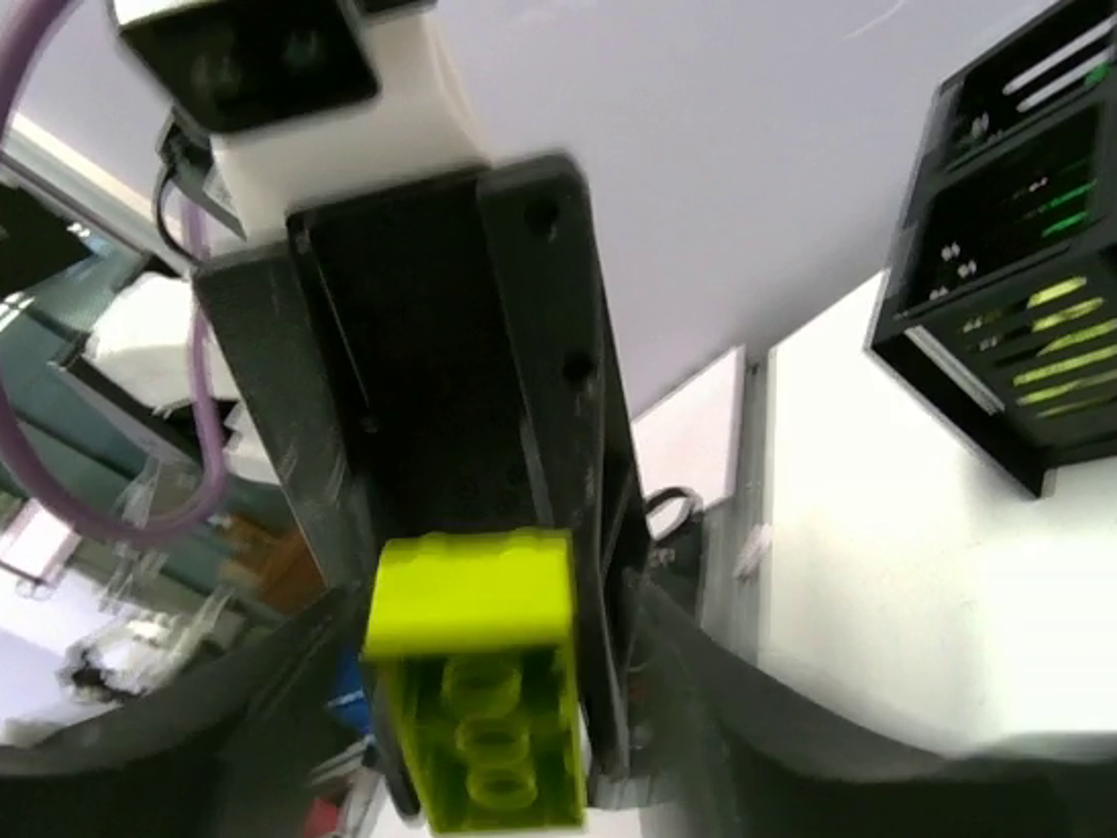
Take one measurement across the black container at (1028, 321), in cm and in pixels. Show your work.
Actual span ≈ 22.3 cm
Edges: (1006, 42), (1038, 493)
Span in the image = √((1038 − 1006)² + (493 − 42)²) = 452 px
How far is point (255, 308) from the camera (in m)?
0.17
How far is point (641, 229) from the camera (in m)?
0.68
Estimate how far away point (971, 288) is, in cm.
31.0
